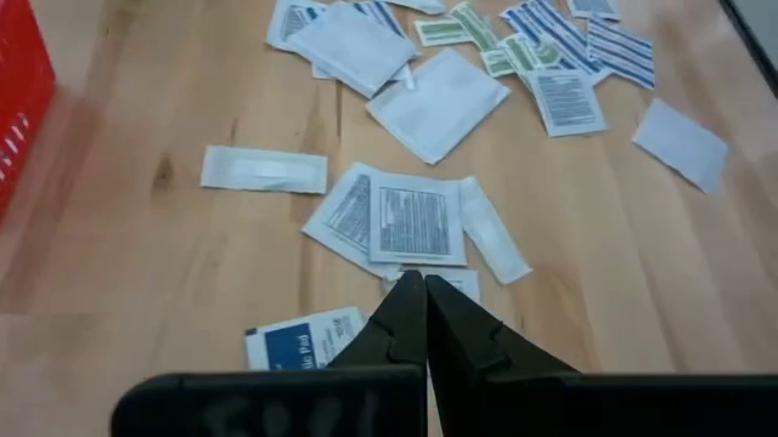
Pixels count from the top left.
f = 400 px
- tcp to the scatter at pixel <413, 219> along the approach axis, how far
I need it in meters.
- 0.095 meters
